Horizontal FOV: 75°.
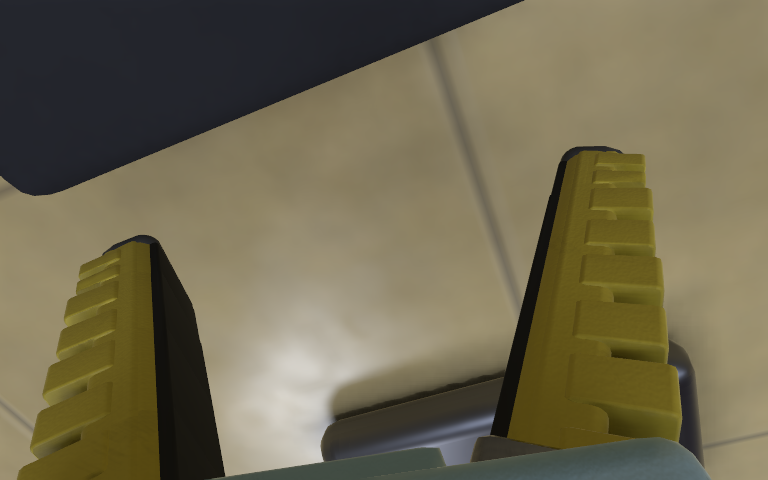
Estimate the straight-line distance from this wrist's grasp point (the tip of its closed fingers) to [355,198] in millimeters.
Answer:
233

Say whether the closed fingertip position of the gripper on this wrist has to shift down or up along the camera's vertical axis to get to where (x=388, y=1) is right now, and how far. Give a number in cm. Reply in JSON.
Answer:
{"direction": "up", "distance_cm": 7.5}

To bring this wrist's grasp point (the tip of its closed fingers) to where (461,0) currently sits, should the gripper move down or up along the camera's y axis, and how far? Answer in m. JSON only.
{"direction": "up", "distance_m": 0.076}

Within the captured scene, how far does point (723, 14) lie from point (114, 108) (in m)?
0.338

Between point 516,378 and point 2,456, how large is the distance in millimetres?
666

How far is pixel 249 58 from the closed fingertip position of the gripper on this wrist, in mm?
78

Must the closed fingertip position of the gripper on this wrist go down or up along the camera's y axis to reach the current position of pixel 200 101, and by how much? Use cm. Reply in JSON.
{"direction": "up", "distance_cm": 4.8}

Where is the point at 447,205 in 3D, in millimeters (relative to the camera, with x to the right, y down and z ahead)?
(47, -26, 374)

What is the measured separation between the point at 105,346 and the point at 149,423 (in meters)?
0.025

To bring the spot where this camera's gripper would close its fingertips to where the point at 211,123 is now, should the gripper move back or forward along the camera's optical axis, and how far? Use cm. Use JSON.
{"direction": "forward", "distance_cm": 4.7}

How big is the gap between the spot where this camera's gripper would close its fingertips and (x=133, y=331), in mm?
63

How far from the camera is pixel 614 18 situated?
305 millimetres

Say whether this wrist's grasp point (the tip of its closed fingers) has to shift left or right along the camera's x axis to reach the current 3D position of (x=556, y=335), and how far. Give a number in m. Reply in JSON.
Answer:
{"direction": "right", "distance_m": 0.032}

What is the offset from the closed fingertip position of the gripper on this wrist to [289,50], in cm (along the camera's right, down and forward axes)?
(-2.5, -6.3, 2.8)

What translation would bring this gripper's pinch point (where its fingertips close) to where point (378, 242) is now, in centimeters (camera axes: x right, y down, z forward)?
(0.2, 0.3, 25.1)

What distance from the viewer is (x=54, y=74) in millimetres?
173

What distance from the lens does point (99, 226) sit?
0.385 m

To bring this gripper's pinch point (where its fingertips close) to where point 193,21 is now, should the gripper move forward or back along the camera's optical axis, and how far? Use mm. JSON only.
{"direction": "forward", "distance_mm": 23}

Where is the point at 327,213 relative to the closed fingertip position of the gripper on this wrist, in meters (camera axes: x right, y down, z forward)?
(-0.036, -0.019, 0.238)

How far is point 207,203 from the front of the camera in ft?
1.227
